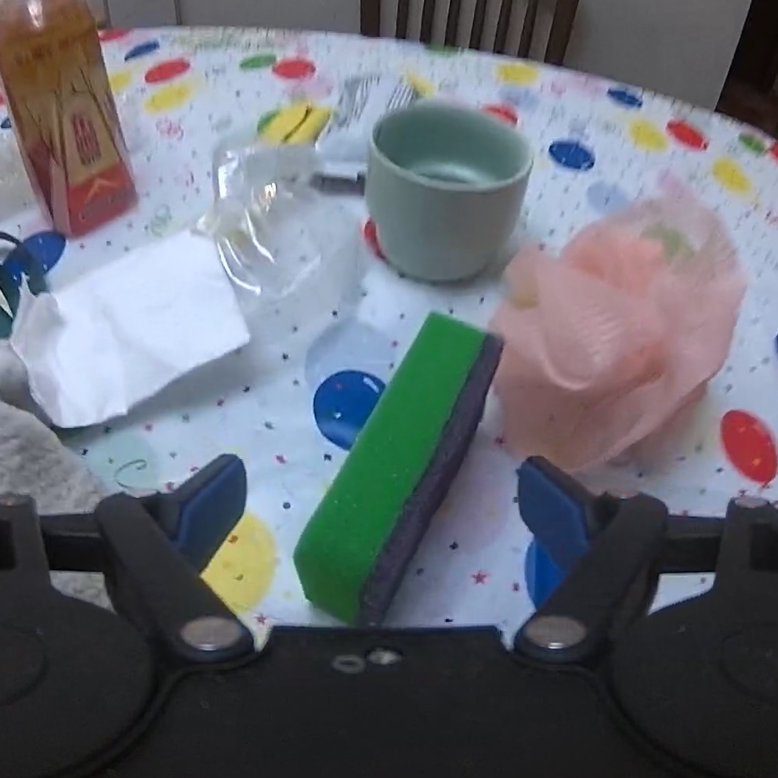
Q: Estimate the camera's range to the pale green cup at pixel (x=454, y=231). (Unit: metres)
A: approx. 0.293 metres
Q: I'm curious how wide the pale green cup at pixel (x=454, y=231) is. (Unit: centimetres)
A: approx. 8.2 centimetres
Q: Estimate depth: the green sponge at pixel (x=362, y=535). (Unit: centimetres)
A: approx. 16.5 centimetres
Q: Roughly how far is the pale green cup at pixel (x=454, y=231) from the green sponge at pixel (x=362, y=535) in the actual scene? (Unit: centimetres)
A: approx. 17.4 centimetres
